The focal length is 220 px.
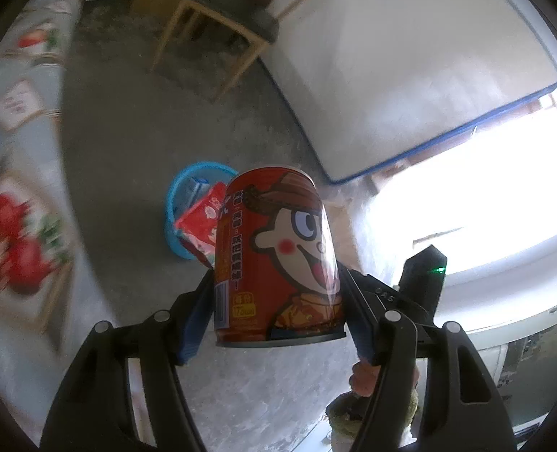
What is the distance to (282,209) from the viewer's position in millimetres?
102

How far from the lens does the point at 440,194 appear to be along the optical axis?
189.1 cm

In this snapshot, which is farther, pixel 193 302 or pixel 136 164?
pixel 136 164

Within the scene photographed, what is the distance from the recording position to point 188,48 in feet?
2.688

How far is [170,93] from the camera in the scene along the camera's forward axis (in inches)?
28.08

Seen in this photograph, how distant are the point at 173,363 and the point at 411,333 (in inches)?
3.36

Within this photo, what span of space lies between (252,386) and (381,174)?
1.897m

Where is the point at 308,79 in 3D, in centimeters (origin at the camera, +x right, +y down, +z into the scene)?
(17.3, -85.2, 107.9)

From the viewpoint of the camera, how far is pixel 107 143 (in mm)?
517

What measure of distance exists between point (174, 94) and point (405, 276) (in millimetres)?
973

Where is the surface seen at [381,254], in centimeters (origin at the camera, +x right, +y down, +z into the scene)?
(77.7, 21.8, 153.8)

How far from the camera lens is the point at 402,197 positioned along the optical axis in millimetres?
2221

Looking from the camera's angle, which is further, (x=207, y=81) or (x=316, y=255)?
(x=207, y=81)

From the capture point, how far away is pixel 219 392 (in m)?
0.551

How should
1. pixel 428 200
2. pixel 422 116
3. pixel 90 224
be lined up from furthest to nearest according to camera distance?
pixel 428 200
pixel 422 116
pixel 90 224

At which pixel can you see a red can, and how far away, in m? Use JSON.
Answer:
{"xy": [277, 256], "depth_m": 0.092}

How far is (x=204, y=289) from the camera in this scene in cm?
9.7

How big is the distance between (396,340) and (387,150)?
1163 millimetres
